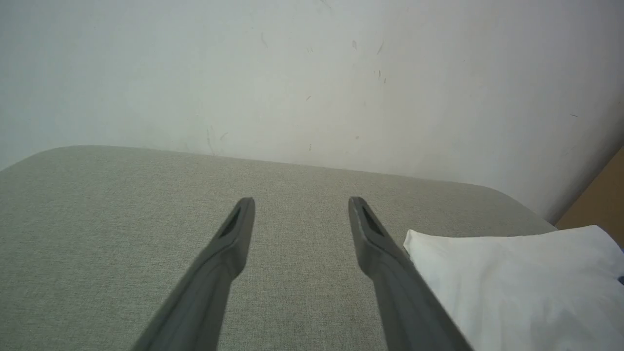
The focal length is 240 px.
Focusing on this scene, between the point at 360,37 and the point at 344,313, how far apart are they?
583 millimetres

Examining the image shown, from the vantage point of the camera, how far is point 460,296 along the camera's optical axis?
0.27m

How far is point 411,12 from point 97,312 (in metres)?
0.74

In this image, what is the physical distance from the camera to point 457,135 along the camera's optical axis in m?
0.72

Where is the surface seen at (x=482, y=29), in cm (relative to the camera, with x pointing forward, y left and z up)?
(58.1, -42.7, 39.0)

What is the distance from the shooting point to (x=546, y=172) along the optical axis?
0.84 meters

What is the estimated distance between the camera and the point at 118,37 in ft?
1.67

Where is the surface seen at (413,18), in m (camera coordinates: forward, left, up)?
(0.554, -0.239, 0.392)

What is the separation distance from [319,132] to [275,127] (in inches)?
4.77

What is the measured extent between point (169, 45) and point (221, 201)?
1.407 ft

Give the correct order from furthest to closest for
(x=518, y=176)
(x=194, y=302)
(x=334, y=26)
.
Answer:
(x=518, y=176) → (x=334, y=26) → (x=194, y=302)

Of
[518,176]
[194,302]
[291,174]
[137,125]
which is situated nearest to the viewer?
[194,302]

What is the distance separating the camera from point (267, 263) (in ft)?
0.88

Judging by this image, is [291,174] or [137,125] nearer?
[291,174]

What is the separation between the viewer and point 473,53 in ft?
1.99

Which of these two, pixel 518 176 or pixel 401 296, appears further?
pixel 518 176

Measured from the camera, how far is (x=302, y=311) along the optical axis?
23.2 centimetres

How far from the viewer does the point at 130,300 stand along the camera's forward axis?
8.33 inches

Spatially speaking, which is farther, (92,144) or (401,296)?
(92,144)

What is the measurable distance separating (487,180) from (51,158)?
1144 mm

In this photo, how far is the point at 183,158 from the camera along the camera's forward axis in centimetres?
46.8

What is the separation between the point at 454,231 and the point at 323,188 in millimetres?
228

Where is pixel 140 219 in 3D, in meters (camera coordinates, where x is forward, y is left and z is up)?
(0.290, 0.209, -0.042)
